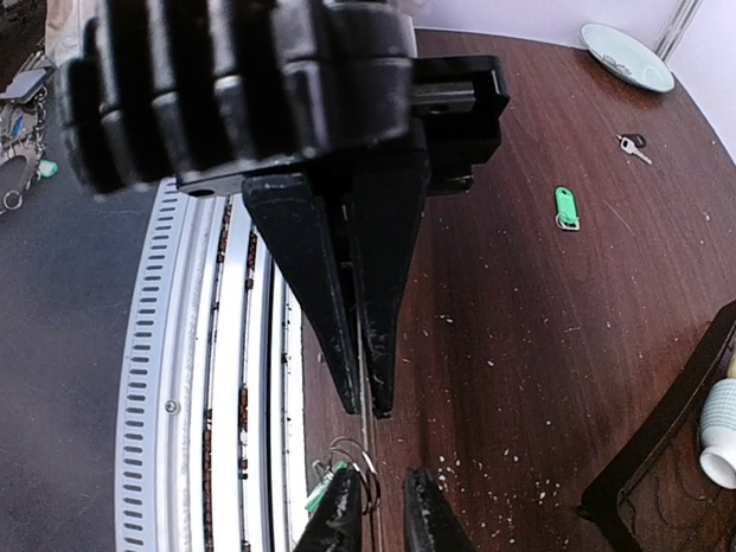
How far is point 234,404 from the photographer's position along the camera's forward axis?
0.297 metres

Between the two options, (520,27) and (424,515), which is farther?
(520,27)

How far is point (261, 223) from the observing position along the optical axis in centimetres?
10.5

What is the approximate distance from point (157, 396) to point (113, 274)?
132 millimetres

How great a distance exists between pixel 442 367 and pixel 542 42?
0.576 meters

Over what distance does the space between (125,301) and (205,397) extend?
0.404 feet

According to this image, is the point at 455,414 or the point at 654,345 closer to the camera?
the point at 455,414

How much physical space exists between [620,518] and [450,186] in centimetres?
24.5

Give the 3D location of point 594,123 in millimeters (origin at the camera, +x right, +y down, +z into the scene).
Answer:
(310, -208, 465)

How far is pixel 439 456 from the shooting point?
0.285 meters

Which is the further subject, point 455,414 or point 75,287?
point 75,287

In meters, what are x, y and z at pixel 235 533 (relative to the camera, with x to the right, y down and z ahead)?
(-0.101, 0.195, 0.251)

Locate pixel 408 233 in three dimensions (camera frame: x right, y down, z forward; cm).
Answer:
(1.0, -1.1, 10.4)

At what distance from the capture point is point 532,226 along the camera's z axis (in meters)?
0.382

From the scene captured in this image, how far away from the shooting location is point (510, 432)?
0.962ft

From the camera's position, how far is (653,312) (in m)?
0.344

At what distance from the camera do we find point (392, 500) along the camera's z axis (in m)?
0.270

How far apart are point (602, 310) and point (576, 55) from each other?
474mm

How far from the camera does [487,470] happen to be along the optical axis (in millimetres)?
280

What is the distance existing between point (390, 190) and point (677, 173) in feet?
1.833

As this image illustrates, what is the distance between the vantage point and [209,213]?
1.221 ft

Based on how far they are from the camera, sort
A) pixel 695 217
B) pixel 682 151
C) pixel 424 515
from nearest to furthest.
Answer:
1. pixel 424 515
2. pixel 695 217
3. pixel 682 151

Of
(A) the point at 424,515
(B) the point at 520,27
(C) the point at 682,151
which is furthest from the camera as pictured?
(B) the point at 520,27
